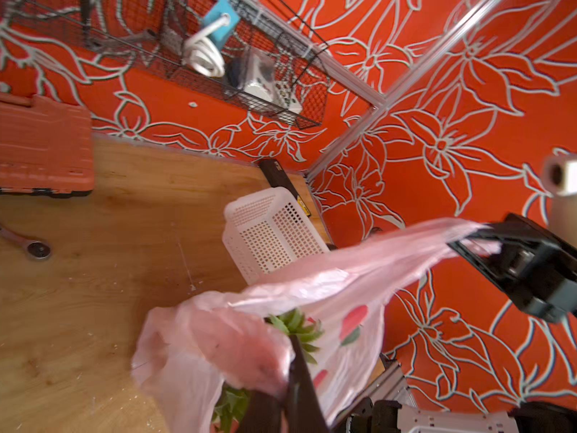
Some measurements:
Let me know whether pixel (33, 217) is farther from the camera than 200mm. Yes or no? Yes.
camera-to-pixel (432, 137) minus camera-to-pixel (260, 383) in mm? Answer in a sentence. Pixel (432, 137) sits deeper in the scene than pixel (260, 383), by 688mm.
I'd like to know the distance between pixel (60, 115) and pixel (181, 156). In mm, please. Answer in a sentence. From pixel (60, 115) to pixel (181, 156) it is 257mm.
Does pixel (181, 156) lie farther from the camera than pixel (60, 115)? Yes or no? Yes.
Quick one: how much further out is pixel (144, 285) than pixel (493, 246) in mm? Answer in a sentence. The distance from the camera to pixel (144, 285) minus the distance to pixel (493, 246) comes out to 191mm.
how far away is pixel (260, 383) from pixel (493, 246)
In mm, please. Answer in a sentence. The 3D distance between pixel (493, 246) and pixel (260, 383) comes to 309mm.
